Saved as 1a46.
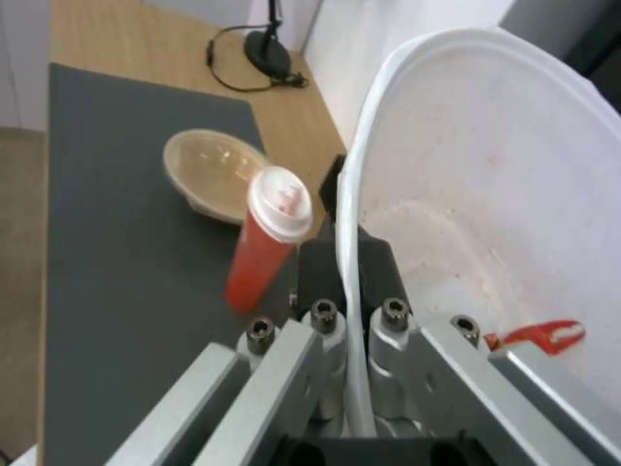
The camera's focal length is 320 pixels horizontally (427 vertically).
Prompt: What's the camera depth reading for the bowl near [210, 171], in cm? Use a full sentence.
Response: The depth of the bowl near [210, 171] is 58 cm.

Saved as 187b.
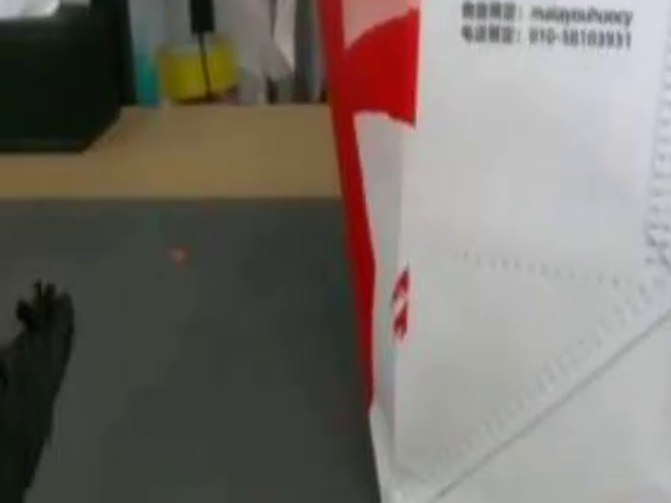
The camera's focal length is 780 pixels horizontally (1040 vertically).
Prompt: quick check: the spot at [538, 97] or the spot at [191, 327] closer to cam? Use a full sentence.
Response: Weighing the spot at [538, 97] against the spot at [191, 327] for camera distance, the nearer is the spot at [538, 97].

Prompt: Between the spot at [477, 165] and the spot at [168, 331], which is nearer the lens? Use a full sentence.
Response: Between the spot at [168, 331] and the spot at [477, 165], the lens is nearest to the spot at [477, 165].

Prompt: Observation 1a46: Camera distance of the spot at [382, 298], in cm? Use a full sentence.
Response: The depth of the spot at [382, 298] is 10 cm.

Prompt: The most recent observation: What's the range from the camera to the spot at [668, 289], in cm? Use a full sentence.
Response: The camera is separated from the spot at [668, 289] by 27 cm.

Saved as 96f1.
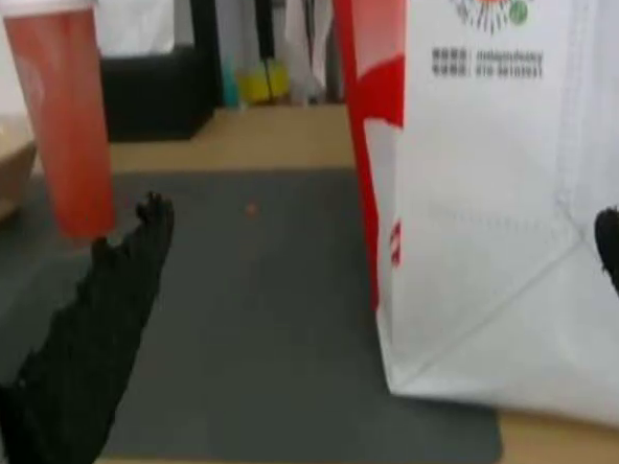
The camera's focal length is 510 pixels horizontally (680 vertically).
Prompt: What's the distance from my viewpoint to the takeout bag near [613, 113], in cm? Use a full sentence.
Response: The estimated depth of the takeout bag near [613, 113] from the camera is 24 cm.

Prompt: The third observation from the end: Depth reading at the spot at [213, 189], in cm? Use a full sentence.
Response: The estimated depth of the spot at [213, 189] from the camera is 59 cm.

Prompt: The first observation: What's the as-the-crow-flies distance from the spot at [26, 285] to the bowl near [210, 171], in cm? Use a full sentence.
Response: Measured point to point, the spot at [26, 285] and the bowl near [210, 171] are 87 cm apart.

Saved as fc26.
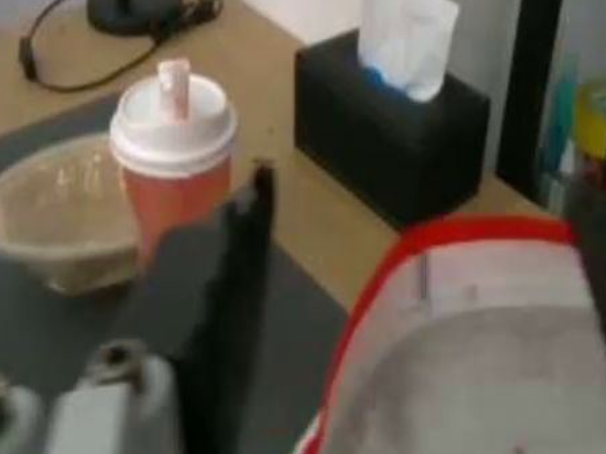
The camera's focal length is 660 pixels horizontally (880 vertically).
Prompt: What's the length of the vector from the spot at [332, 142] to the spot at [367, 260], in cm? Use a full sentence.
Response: The actual distance between the spot at [332, 142] and the spot at [367, 260] is close to 13 cm.

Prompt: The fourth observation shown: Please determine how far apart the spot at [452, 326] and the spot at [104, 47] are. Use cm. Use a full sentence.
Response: Measured point to point, the spot at [452, 326] and the spot at [104, 47] are 88 cm apart.

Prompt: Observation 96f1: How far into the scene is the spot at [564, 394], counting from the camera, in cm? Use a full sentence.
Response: In camera coordinates, the spot at [564, 394] has a depth of 30 cm.

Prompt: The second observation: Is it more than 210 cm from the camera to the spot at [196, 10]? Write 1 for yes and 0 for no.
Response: 0

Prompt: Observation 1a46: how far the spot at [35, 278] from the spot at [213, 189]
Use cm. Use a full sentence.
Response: The real-world distance between the spot at [35, 278] and the spot at [213, 189] is approximately 87 cm.

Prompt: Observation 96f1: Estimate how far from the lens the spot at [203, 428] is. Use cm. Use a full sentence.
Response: The z-distance from the camera to the spot at [203, 428] is 33 cm.

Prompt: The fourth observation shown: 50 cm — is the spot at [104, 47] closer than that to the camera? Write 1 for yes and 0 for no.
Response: 0

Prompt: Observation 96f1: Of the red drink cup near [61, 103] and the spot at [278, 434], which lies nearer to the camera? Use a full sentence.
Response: Of the red drink cup near [61, 103] and the spot at [278, 434], the lower depth value goes to the spot at [278, 434].

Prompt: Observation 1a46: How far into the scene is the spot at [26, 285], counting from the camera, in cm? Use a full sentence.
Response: Measured from the camera, the spot at [26, 285] is 100 cm away.

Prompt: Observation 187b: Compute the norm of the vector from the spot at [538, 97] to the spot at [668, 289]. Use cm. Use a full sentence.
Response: Measured in 3D, the distance from the spot at [538, 97] to the spot at [668, 289] is 7 cm.

